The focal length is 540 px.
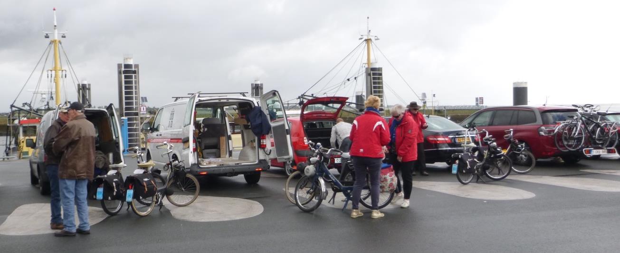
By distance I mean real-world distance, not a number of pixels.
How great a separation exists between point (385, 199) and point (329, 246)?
229cm

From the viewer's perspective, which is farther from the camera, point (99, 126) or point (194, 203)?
point (99, 126)

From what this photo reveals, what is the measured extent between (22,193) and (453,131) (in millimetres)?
9426

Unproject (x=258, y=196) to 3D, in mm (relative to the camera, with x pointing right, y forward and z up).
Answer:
(-923, 9789, -1261)

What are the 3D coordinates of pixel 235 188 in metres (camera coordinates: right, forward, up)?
(-1.50, 11.03, -1.26)

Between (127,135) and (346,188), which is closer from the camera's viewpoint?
(346,188)

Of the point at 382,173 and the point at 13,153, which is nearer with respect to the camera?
the point at 382,173

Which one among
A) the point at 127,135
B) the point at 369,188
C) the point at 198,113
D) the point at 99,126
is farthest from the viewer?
the point at 127,135

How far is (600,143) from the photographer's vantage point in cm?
1312

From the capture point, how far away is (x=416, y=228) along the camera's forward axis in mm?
6875

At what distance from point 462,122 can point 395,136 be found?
7911 millimetres

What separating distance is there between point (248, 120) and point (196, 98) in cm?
156

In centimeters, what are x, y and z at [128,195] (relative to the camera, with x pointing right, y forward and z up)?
(-261, 780, -99)

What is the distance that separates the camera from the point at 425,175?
1240 cm

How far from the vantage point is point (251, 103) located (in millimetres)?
11141

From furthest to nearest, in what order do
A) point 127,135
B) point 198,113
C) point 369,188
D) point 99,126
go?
1. point 127,135
2. point 198,113
3. point 99,126
4. point 369,188

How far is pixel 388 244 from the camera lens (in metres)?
6.05

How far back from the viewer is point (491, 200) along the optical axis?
8.75 meters

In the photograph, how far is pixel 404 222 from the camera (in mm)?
7246

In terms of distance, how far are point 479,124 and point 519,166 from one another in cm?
255

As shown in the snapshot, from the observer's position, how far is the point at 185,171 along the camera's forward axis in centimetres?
898

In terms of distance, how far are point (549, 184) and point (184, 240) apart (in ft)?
23.7

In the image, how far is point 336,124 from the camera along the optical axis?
11.7m
